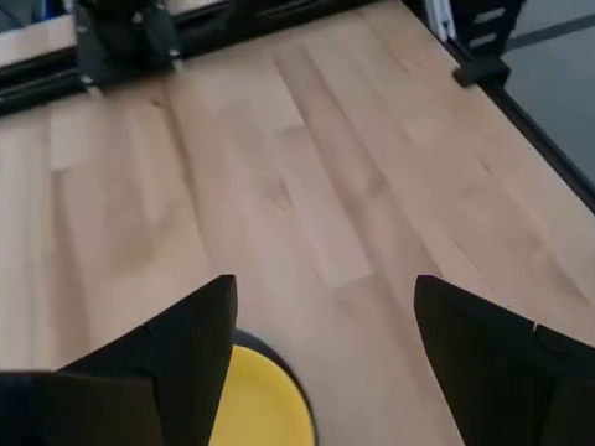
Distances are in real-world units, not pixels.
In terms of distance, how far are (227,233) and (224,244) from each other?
12mm

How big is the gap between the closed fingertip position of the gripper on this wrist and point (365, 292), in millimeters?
231

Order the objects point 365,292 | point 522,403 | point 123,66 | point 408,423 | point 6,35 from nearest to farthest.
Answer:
point 522,403
point 408,423
point 365,292
point 123,66
point 6,35

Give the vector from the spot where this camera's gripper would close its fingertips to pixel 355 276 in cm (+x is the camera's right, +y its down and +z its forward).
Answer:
(4.0, 2.5, 23.1)

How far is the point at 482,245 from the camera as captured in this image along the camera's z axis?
13.67 inches

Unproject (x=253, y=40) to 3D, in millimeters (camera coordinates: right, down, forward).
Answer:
(-57, -235, 515)

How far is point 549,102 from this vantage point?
1.59 meters

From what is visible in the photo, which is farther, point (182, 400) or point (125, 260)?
point (125, 260)

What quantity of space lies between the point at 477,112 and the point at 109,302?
0.41m

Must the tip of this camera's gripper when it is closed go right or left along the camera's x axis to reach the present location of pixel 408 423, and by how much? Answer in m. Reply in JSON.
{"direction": "right", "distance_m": 0.070}

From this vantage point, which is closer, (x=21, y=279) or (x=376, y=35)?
(x=21, y=279)

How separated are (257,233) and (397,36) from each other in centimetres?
31.7

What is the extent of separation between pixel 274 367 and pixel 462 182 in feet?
0.84

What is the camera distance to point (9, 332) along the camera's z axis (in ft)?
1.10

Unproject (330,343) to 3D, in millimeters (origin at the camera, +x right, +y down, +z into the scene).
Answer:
(26, 94, 313)

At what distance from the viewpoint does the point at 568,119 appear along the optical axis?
1.54 m

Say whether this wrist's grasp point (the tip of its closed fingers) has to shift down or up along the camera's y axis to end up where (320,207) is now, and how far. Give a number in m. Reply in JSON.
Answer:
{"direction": "up", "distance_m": 0.035}

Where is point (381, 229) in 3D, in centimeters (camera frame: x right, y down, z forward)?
(7.5, 0.6, 36.1)

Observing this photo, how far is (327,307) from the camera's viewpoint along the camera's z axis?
12.91 inches

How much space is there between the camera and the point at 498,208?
0.36m

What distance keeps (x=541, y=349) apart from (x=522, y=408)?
0.01 meters

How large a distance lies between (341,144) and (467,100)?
149mm

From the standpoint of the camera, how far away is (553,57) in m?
1.72

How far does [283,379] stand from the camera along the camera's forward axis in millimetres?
234

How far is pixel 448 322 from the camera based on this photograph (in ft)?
0.29

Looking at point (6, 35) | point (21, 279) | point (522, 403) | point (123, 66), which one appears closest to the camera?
point (522, 403)
